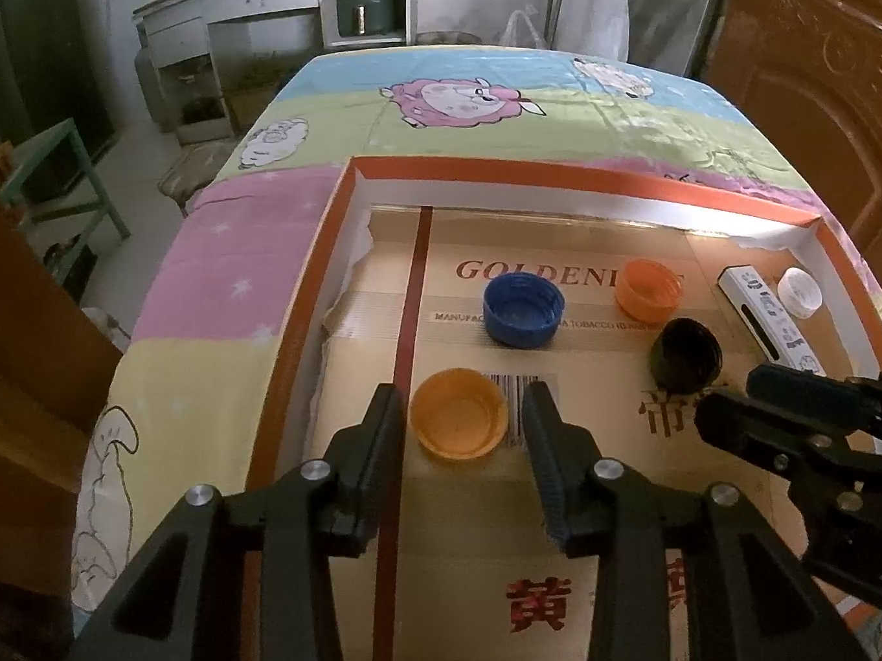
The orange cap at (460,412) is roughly 3.1 centimeters across.
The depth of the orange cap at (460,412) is 12.7 centimeters.
